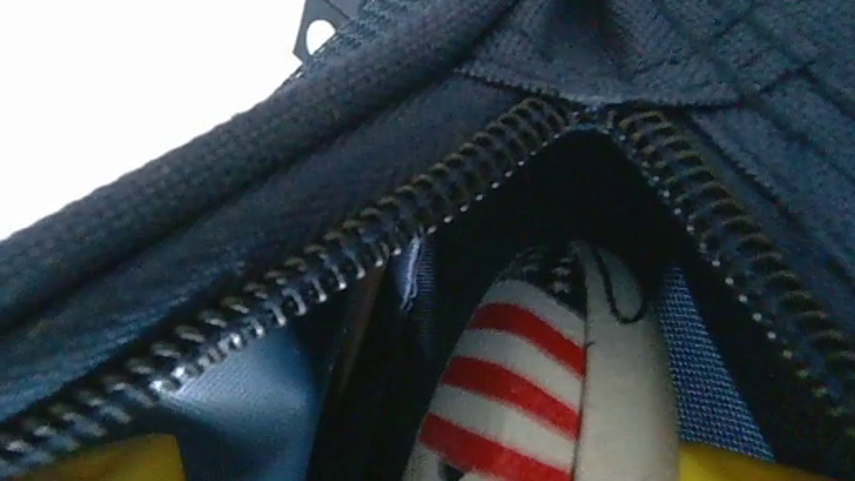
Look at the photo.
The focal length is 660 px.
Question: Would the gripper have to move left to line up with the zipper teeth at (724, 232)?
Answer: no

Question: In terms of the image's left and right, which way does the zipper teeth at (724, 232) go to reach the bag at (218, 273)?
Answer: left

